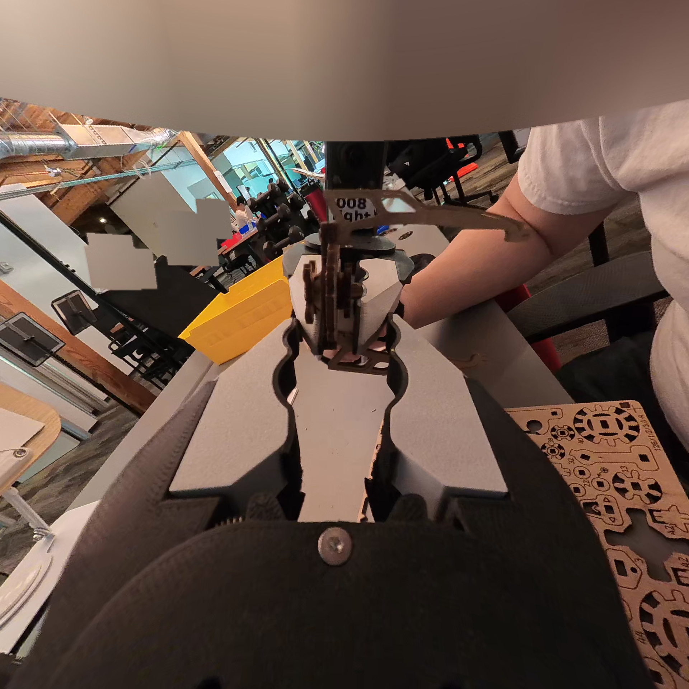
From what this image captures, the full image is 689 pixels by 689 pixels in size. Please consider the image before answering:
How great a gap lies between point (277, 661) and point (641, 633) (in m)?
0.171

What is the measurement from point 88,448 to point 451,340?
13.711 feet

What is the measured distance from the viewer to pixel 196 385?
639 mm

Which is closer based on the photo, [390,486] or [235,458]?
[235,458]

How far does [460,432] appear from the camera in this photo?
0.075 m

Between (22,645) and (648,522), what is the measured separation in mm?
569

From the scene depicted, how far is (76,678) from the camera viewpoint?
3.8 centimetres

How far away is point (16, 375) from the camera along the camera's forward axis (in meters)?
3.188

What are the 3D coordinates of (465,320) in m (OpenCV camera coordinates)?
(0.139, -0.028, 0.330)

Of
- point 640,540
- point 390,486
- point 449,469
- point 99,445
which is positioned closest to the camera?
point 449,469

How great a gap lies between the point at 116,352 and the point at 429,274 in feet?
8.872

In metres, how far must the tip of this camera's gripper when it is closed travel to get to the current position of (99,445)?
3.982

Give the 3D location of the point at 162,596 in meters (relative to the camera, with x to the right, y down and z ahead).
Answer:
(-0.028, 0.039, 0.045)

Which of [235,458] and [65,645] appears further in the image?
[235,458]

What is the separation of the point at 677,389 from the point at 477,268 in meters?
0.188

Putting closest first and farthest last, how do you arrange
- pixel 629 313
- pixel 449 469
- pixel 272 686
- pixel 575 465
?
pixel 272 686 < pixel 449 469 < pixel 575 465 < pixel 629 313

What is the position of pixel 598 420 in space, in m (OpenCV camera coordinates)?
(0.162, 0.048, 0.184)

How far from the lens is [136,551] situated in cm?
5.3

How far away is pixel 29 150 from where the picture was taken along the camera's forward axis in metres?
3.216

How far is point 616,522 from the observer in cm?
14.6

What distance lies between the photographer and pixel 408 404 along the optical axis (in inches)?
3.30

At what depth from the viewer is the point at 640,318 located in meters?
0.391

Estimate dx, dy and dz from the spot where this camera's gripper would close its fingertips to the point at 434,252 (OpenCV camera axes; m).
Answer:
(0.159, -0.147, 0.356)

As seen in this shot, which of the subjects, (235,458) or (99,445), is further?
(99,445)

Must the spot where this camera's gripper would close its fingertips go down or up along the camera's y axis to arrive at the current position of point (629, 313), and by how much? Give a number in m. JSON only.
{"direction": "up", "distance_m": 0.027}

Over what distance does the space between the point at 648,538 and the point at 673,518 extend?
1.5 centimetres

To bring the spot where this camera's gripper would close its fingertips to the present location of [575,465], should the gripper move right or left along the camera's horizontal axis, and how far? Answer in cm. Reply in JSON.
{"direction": "right", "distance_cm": 13.9}
